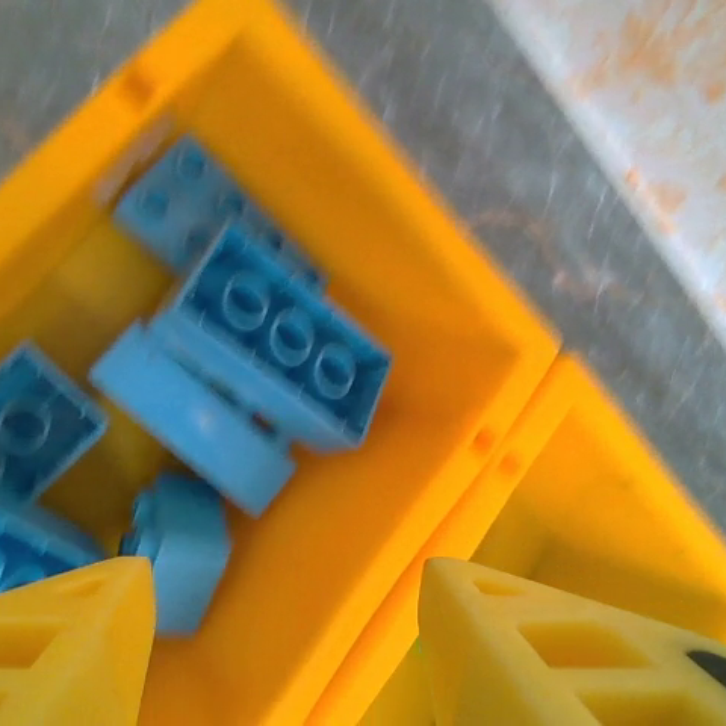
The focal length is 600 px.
If the blue lego at pixel column 24, row 422 and the light blue studded plastic brick at pixel column 186, row 415 are sorted by x with reverse=True, which ends up last, the light blue studded plastic brick at pixel column 186, row 415 or the blue lego at pixel column 24, row 422?
A. the light blue studded plastic brick
B. the blue lego
=> B
If I tell you to grab whichever is farther right in the image, which do you take, the blue lego at pixel column 24, row 422 or the light blue studded plastic brick at pixel column 186, row 415?
A. the blue lego
B. the light blue studded plastic brick
=> B
